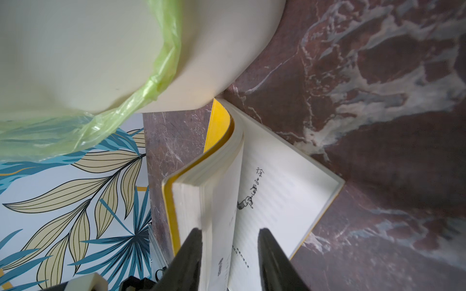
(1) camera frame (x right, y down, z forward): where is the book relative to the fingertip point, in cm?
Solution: (2.4, -1.0, 7.4)
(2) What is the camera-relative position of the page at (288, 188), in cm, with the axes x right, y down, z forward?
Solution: (5.0, 3.6, 13.6)
